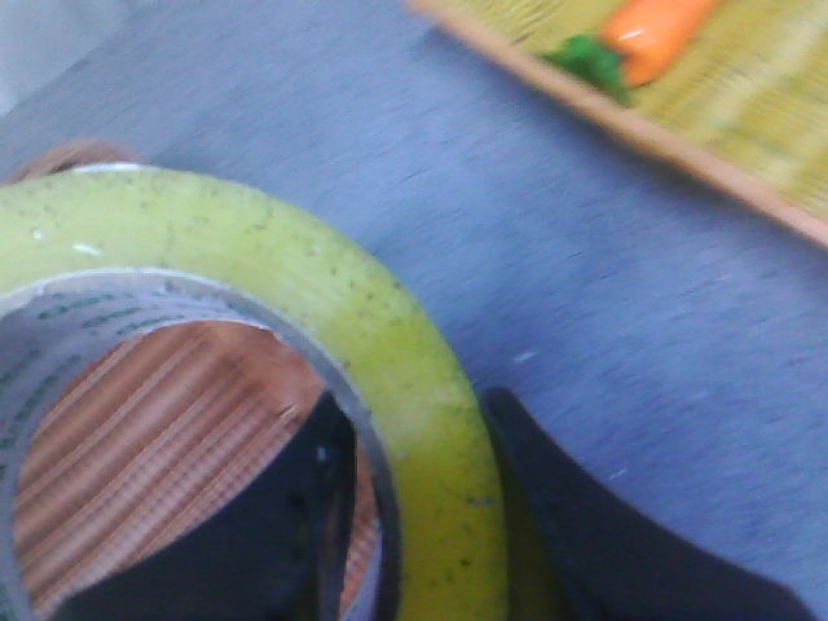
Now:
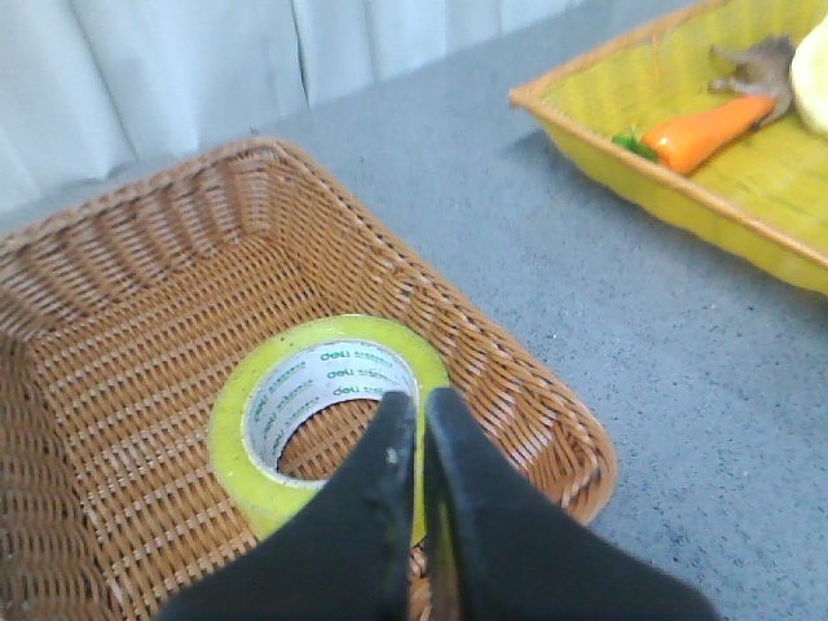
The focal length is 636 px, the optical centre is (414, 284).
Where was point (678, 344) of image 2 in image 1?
[679, 348]
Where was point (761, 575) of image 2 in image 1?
out of view
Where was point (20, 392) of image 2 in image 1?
out of view
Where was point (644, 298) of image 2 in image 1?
[631, 278]
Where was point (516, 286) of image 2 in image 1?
[468, 284]
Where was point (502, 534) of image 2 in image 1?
on the gripper
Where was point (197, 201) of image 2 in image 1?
hidden
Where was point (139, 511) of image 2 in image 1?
out of view
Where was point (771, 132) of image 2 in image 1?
out of view
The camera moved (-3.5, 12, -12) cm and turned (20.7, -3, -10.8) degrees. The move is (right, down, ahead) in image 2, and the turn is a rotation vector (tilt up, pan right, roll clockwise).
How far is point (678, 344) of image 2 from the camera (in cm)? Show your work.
Same point in image 1: (679, 348)
Lens distortion: small
Corrected for the turn = (679, 348) rotated by (-20.7, 3, 10.8) degrees = (713, 667)
Parallax in y = 667 - 344 = 323 px
Pixels from centre = 667 - 284 = 383 px
Depth = (focal length · move down - pixels from centre · move ahead) / parallax = (636 · 12 - 383 · (-12)) / 323 = (7632 - (-4596)) / 323 = 12228 / 323 = 37.9 cm
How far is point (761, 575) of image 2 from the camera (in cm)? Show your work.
Same point in image 1: out of view, so can't triangulate
Depth by eye ≈ 28.4 cm
